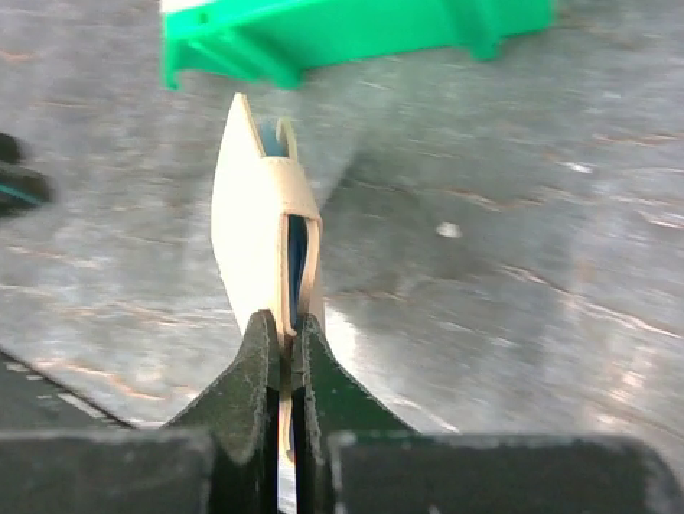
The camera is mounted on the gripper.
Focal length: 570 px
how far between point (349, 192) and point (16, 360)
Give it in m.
0.238
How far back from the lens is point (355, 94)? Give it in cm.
26.3
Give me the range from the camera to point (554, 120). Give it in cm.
23.3
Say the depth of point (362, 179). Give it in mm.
260
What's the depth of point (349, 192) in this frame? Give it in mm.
263
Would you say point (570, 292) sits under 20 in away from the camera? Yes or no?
yes
